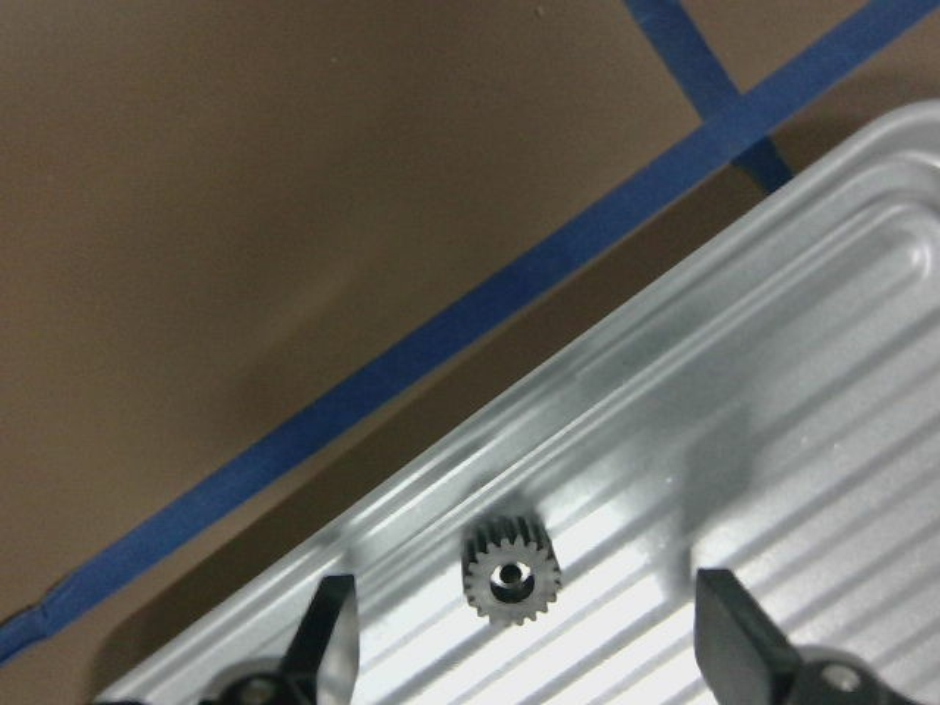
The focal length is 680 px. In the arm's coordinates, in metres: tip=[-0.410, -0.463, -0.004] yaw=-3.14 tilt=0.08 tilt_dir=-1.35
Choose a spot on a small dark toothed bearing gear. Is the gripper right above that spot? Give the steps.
Small dark toothed bearing gear: pixel (508, 575)
Going straight down, the gripper lands at: (523, 598)
Error right in the picture: about -0.004 m
Error up in the picture: about 0.008 m
Picture right, in the arm's axes = (cos(yaw), sin(yaw)) = (cos(-3.14), sin(-3.14)) = (-1.000, -0.002)
Picture up, in the arm's axes = (-sin(yaw), cos(yaw)) = (0.002, -1.000)
Move = error right * picture right + error up * picture up = -0.004 * (-1.000, -0.002) + 0.008 * (0.002, -1.000) = (0.004, -0.008) m
Goal = tip + move = (-0.410, -0.463) + (0.004, -0.008) = (-0.406, -0.471) m
Length of the move = sqrt(0.004^2 + (-0.008)^2) = 0.009 m
Lined up (within 0.02 m)? 0.009 < 0.02, so yes
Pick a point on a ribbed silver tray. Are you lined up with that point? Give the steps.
Ribbed silver tray: pixel (823, 441)
Going straight down, the gripper lands at: (523, 598)
Error right in the picture: about 0.068 m
Error up in the picture: about 0.037 m
Picture right, in the arm's axes = (cos(yaw), sin(yaw)) = (cos(-3.14), sin(-3.14)) = (-1.000, -0.002)
Picture up, in the arm's axes = (-sin(yaw), cos(yaw)) = (0.002, -1.000)
Move = error right * picture right + error up * picture up = 0.068 * (-1.000, -0.002) + 0.037 * (0.002, -1.000) = (-0.068, -0.037) m
Goal = tip + move = (-0.410, -0.463) + (-0.068, -0.037) = (-0.478, -0.500) m
Length of the move = sqrt((-0.068)^2 + (-0.037)^2) = 0.077 m
Lined up (within 0.02 m)? 0.077 >= 0.02, so no
